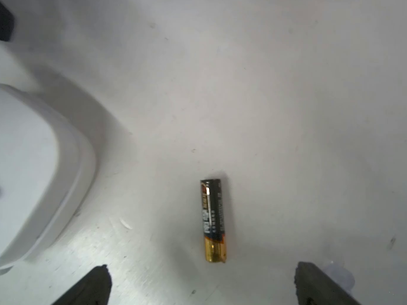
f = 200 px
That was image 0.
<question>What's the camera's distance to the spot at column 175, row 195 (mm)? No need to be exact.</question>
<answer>137 millimetres</answer>
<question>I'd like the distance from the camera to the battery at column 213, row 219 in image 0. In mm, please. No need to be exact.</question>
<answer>129 millimetres</answer>
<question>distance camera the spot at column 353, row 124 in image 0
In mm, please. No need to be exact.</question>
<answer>158 millimetres</answer>
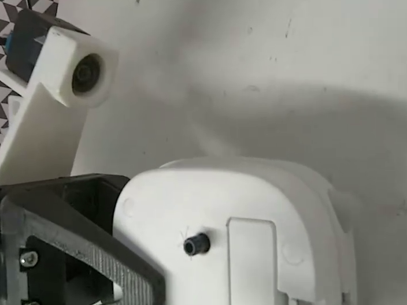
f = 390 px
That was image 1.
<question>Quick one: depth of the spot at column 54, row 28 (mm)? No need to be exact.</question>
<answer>174 millimetres</answer>
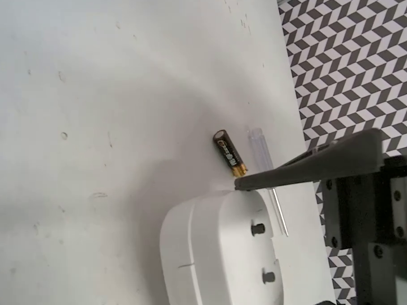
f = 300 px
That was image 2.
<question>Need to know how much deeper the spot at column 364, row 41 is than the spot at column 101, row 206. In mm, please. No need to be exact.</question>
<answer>579 millimetres</answer>
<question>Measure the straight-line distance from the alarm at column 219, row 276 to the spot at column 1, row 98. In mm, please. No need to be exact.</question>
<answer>126 millimetres</answer>
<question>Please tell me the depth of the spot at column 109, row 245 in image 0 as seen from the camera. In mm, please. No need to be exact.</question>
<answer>128 millimetres</answer>
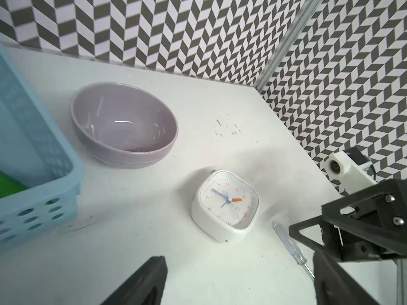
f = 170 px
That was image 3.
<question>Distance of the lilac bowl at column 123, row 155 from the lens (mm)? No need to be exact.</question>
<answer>205 millimetres</answer>
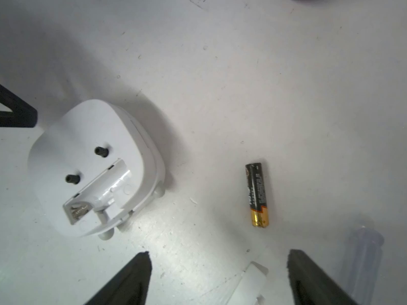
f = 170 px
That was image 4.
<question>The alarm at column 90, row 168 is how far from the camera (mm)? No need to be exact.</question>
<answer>130 millimetres</answer>
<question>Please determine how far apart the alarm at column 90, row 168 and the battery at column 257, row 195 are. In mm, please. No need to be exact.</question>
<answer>133 millimetres</answer>
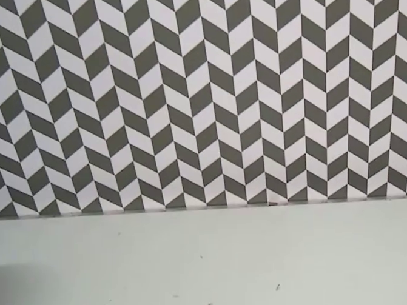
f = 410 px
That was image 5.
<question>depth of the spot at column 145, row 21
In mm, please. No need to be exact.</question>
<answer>467 millimetres</answer>
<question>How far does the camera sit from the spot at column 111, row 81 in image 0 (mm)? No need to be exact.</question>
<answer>143 millimetres</answer>
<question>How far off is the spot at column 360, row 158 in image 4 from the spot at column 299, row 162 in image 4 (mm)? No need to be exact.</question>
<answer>49 millimetres</answer>
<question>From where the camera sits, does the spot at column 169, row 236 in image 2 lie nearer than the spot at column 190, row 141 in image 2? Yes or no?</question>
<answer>Yes</answer>
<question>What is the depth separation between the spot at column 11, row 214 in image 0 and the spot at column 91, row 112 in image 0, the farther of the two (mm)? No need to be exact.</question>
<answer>46 millimetres</answer>
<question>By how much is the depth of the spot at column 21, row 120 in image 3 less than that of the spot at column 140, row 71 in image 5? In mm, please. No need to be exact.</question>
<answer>272 millimetres</answer>
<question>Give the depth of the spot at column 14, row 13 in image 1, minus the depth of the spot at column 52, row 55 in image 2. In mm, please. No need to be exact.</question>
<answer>410 millimetres</answer>
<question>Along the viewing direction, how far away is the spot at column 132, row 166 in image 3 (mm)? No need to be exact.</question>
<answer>226 millimetres</answer>
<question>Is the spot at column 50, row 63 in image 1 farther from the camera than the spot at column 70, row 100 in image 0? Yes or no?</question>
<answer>Yes</answer>
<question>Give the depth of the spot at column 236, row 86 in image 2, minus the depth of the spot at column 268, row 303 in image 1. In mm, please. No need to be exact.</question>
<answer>291 millimetres</answer>
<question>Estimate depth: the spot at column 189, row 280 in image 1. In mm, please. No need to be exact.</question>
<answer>130 millimetres</answer>
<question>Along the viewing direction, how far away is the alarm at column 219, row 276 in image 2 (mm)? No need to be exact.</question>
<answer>148 millimetres</answer>
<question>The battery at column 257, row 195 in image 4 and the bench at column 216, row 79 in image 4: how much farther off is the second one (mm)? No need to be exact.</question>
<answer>26 millimetres</answer>
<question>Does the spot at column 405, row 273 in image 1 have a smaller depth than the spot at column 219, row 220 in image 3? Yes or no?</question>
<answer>Yes</answer>
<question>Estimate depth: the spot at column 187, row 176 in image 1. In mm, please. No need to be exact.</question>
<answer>128 millimetres</answer>
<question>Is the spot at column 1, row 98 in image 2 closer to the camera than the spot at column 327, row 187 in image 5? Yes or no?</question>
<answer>Yes</answer>
